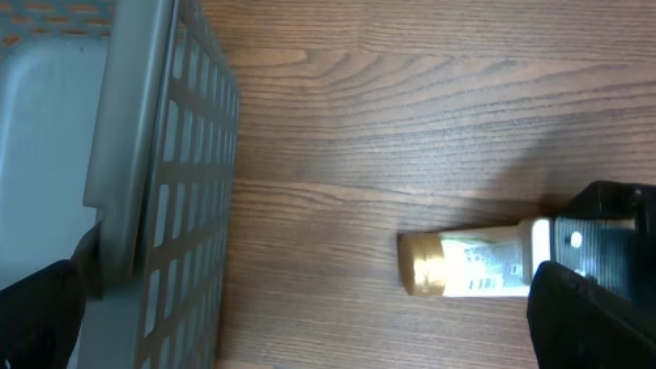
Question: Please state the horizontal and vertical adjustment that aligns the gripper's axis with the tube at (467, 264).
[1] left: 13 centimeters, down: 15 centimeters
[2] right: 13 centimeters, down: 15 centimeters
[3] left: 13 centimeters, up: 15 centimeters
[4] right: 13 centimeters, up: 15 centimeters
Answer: 2

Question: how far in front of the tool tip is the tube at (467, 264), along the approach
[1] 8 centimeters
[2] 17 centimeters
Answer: 2

